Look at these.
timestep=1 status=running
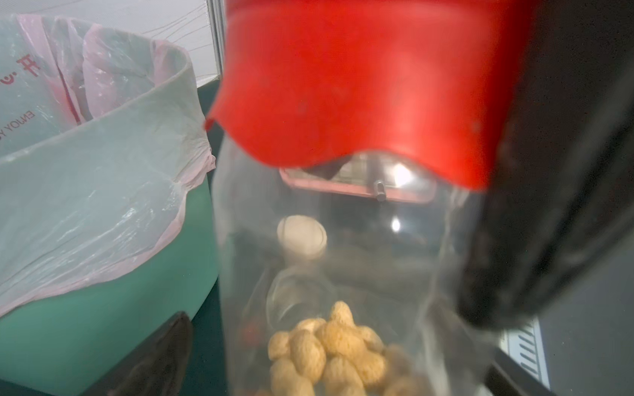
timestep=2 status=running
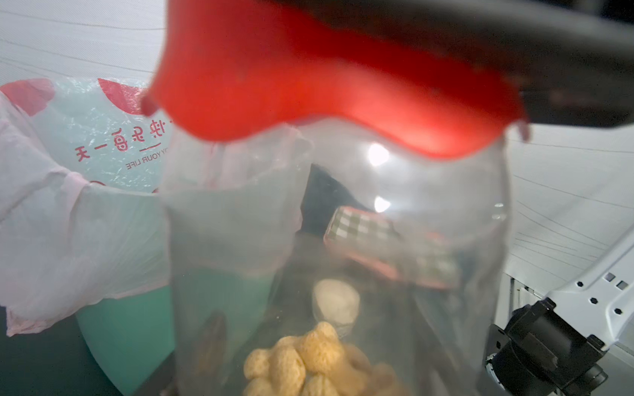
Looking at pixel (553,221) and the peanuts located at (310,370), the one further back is pixel (553,221).
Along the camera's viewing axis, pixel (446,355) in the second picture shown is 73 mm out.
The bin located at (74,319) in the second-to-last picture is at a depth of 156 mm.
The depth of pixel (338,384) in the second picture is 56 mm.
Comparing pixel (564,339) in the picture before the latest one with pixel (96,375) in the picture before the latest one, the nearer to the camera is pixel (96,375) in the picture before the latest one.
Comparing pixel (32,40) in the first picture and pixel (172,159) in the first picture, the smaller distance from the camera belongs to pixel (172,159) in the first picture.
